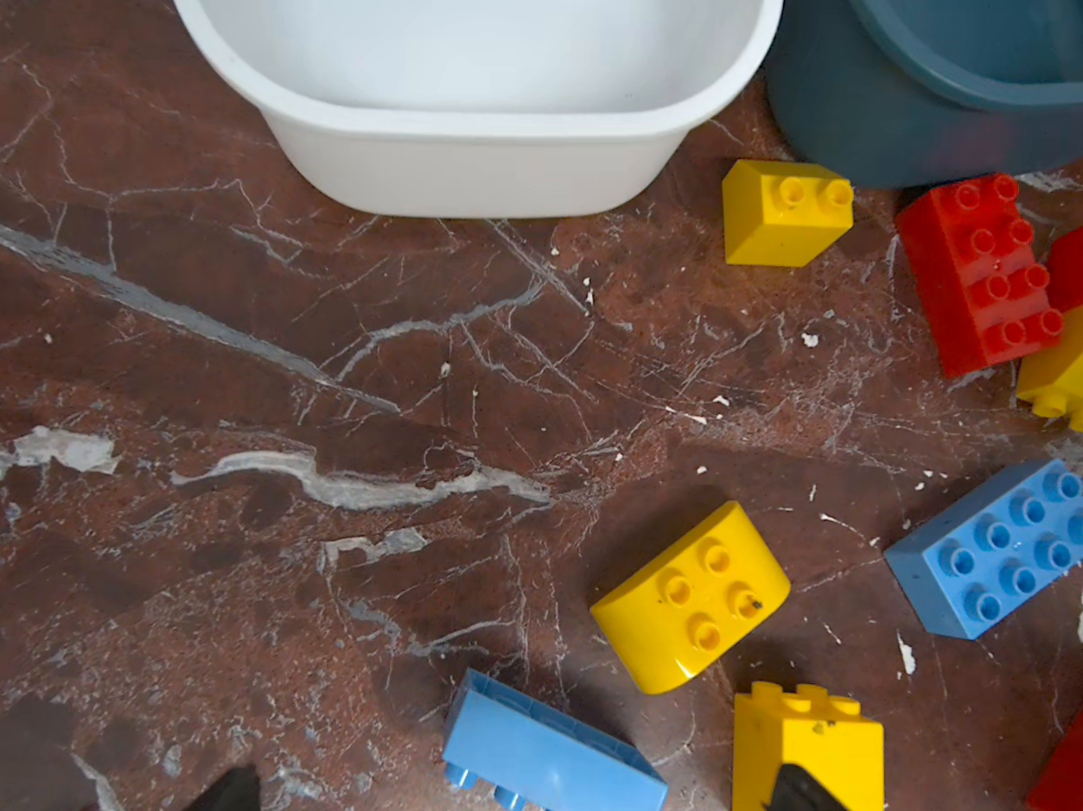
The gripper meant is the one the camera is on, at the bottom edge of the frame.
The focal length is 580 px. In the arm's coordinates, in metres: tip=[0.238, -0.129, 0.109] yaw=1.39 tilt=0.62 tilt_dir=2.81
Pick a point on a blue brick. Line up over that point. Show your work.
Blue brick: at (549, 777)
Where the gripper would land: (480, 704)
Gap right in the image ≈ 0.020 m
Gap up in the image ≈ -0.019 m
Image right, in the arm's axes = (cos(yaw), sin(yaw)) = (cos(1.39), sin(1.39)) = (0.180, 0.984)
Image up, in the arm's axes = (-sin(yaw), cos(yaw)) = (-0.984, 0.180)
Move = gap right * image right + gap up * image up = 0.020 * (0.180, 0.984) + (-0.019) * (-0.984, 0.180) = (0.022, 0.016) m
New position = tip + move = (0.238, -0.129) + (0.022, 0.016) = (0.260, -0.113) m
Distance to move = sqrt(0.022^2 + 0.016^2) = 0.027 m
Lined up before moving (within 0.02 m)? 0.027 >= 0.02, so no
